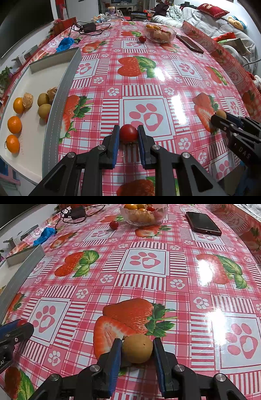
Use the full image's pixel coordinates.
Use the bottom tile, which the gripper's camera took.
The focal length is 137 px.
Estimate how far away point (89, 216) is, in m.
0.43
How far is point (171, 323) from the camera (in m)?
0.14
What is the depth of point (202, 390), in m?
0.06
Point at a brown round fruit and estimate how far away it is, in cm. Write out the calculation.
Position in the image: (137, 348)
Opposite edges: (136, 363), (138, 333)
Size in the image = √((138 − 136)² + (363 − 333)²) = 30 px
Physical size ≈ 2.5 cm
Distance = focal length × physical size ÷ size in the image = 137 × 2.5 ÷ 30 = 11.4 cm
